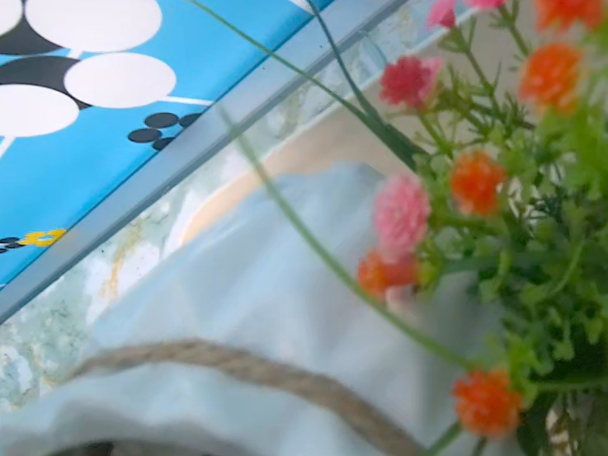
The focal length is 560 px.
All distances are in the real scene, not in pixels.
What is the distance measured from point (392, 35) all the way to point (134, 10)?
124 millimetres

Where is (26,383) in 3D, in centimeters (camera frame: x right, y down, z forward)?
(-23.0, 12.9, 54.1)

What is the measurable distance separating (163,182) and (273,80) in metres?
0.121

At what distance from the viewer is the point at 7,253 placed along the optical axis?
53.0 centimetres

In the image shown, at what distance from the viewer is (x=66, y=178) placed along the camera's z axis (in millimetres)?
431

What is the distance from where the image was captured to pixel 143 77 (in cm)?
34.3

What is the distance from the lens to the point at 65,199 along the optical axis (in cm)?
45.7

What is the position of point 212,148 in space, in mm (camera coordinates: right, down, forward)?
(-51, -45, 368)

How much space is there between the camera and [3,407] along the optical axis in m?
0.584

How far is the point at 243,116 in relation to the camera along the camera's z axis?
0.345 metres

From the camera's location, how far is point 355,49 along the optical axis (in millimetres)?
274

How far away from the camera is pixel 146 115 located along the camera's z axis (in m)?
0.377

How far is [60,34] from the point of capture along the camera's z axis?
0.987 feet

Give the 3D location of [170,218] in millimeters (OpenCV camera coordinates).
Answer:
(-78, -4, 378)
